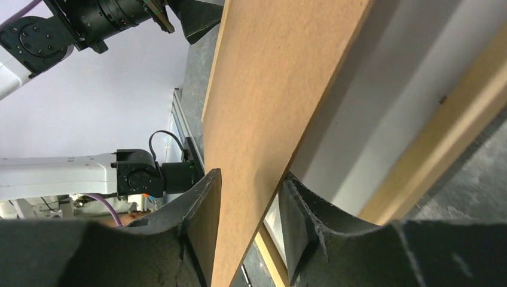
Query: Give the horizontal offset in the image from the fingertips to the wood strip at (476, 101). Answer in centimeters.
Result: right: 10.1
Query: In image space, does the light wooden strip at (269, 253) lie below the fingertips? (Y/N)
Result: Y
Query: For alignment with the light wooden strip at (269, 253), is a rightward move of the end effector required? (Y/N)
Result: Y
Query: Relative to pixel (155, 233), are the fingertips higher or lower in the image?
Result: higher
